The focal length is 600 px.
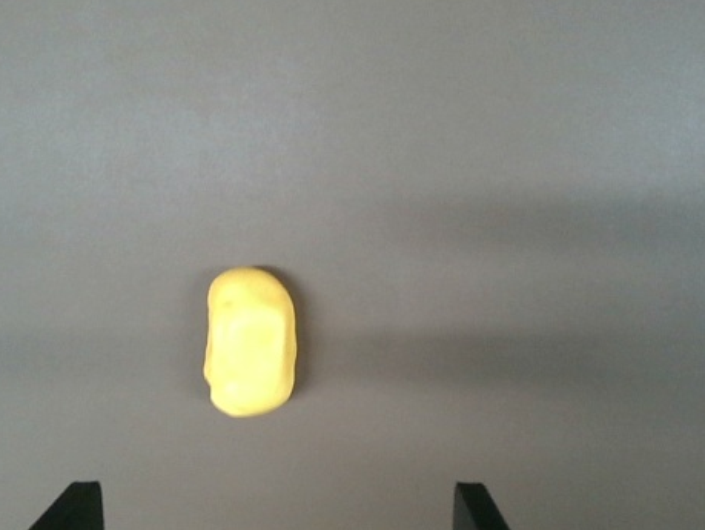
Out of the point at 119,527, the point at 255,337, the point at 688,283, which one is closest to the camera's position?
the point at 255,337

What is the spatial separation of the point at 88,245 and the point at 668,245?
0.353 metres

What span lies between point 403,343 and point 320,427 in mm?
78

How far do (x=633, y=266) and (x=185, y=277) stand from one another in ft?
0.894

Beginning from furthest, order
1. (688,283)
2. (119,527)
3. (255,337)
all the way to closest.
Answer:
1. (119,527)
2. (688,283)
3. (255,337)

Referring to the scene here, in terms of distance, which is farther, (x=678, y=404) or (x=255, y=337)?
(x=678, y=404)

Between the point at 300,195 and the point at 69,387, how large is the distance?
20.0 cm

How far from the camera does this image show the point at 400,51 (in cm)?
34.9

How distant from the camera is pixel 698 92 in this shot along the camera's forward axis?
350 mm

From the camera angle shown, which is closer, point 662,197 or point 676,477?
point 662,197

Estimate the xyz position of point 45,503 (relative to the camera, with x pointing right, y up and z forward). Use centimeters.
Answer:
(-21.4, -16.6, 39.2)

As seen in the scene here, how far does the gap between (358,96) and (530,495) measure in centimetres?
27.4

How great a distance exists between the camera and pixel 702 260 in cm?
36.3

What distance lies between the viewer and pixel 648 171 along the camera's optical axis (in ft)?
1.168

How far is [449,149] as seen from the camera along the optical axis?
35.6 cm

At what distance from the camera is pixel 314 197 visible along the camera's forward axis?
0.362 meters

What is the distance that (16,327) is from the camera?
14.77 inches

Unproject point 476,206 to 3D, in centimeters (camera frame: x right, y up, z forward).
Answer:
(7.3, 3.4, 36.1)

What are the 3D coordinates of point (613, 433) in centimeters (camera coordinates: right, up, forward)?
(16.4, -10.7, 37.9)

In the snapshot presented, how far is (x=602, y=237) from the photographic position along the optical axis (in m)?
0.362

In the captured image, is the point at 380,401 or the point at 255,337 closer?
the point at 255,337

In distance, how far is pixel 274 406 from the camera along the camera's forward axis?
35.8 cm

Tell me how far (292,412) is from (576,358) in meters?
0.181
